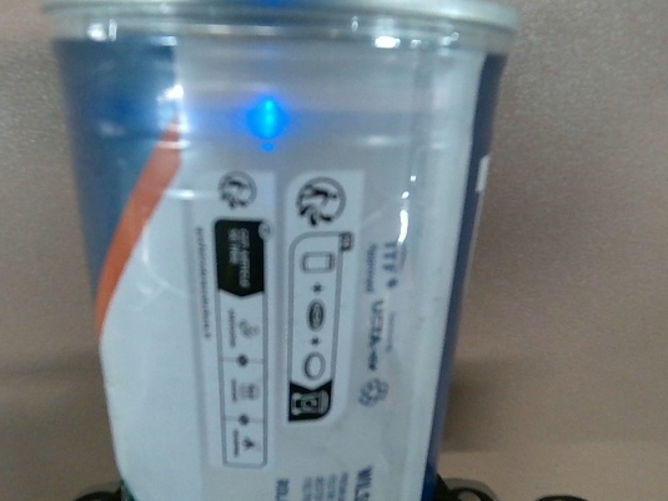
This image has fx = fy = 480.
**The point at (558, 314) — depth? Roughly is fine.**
About 14 centimetres from the camera.

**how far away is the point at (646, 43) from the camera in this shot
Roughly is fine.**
Depth: 11 centimetres.

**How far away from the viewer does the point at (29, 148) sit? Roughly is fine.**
Somewhere near 13 centimetres.

